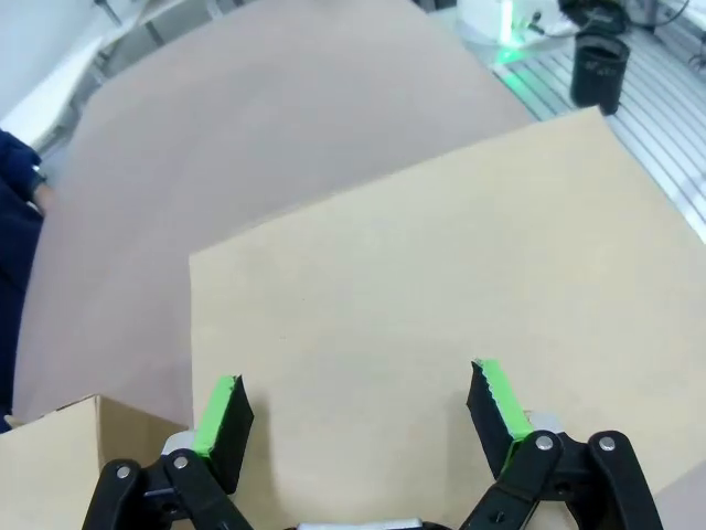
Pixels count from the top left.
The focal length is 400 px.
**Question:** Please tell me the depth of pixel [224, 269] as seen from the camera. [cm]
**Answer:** 21.7 cm

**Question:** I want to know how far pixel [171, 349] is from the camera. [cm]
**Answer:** 29.3 cm

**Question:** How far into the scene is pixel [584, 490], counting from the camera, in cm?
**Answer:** 7.9 cm

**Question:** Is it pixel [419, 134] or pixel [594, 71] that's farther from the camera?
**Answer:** pixel [594, 71]

